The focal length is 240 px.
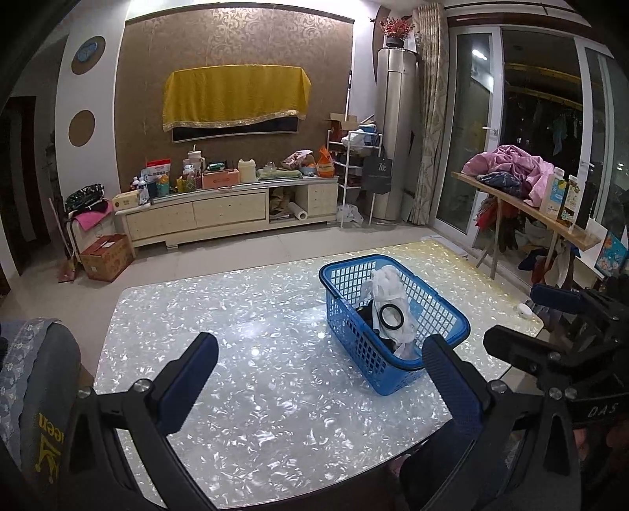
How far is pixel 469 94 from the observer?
1.544 m

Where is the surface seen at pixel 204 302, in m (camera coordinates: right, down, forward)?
(-0.285, 0.098, 0.552)

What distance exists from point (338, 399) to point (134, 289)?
2.031ft

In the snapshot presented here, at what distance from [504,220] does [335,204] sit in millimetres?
1411

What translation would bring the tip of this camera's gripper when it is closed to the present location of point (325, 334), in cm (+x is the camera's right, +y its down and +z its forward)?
(1.6, 11.6, 36.8)

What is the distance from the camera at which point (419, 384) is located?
1.268 ft

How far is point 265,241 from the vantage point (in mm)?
1793

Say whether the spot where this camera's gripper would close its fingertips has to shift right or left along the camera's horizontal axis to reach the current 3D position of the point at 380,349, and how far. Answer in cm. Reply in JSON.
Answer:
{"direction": "right", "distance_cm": 8.5}

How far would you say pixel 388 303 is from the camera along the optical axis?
0.424 metres

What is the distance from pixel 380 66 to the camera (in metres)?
1.609

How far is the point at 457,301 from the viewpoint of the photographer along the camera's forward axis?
0.608 m

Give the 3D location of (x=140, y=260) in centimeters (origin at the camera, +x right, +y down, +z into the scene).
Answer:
(-132.0, -1.9, 143.5)

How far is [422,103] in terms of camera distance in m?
1.731

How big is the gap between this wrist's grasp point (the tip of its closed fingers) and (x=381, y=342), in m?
0.217

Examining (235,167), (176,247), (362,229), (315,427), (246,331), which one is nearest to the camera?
(315,427)

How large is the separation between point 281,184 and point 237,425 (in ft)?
5.453

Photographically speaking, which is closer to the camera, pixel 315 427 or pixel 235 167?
pixel 315 427

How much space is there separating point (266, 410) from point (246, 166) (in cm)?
162.0

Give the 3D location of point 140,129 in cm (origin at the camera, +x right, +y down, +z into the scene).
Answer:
(-141.2, -106.5, 130.8)

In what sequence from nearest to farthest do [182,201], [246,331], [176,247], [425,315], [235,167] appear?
[425,315] → [246,331] → [182,201] → [176,247] → [235,167]

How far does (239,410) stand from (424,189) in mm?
2323

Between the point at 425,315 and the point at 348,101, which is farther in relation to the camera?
the point at 348,101

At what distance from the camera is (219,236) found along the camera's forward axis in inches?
67.48

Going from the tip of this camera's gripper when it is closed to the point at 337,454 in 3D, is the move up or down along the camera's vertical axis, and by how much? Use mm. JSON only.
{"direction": "down", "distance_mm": 254}

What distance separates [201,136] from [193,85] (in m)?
0.445

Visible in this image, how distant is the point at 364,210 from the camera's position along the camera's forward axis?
2.260m

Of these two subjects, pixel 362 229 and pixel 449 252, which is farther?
pixel 362 229
